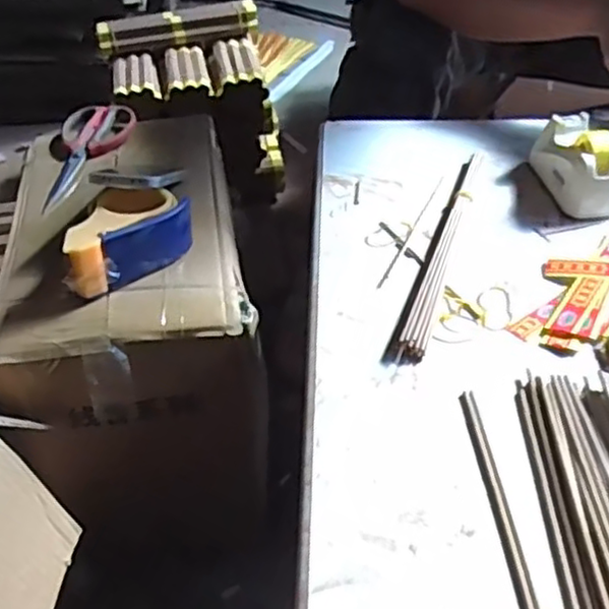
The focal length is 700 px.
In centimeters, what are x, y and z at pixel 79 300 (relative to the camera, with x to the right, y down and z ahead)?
(-22.8, -0.5, 69.7)

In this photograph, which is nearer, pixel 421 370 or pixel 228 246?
pixel 421 370

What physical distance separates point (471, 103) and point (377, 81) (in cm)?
57.0

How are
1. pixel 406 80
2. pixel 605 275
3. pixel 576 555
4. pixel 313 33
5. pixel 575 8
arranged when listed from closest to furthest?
pixel 576 555 → pixel 605 275 → pixel 575 8 → pixel 406 80 → pixel 313 33

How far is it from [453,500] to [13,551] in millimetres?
360

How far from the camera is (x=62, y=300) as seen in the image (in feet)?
2.28

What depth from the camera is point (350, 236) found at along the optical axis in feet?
2.38

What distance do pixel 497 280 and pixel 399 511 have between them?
0.877 feet

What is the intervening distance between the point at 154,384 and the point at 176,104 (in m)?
0.74

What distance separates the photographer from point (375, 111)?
99.5 cm

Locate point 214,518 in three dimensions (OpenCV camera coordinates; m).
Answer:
(-0.114, 0.270, 0.867)

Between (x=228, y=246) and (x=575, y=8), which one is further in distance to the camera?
(x=575, y=8)

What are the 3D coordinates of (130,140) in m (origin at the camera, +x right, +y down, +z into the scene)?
(-0.224, -0.209, 0.904)

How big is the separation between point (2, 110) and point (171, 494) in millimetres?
1175

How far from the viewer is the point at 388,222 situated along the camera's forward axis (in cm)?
74.3

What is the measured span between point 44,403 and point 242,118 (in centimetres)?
80.3

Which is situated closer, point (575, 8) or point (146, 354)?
point (146, 354)

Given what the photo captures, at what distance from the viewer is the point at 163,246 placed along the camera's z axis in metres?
0.72

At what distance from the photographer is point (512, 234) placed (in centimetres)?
72.6

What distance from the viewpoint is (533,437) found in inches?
21.26

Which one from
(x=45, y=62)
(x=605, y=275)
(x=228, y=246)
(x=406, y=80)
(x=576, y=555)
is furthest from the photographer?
(x=45, y=62)

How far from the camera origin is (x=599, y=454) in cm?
52.3

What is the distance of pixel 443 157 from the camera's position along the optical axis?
2.695 feet
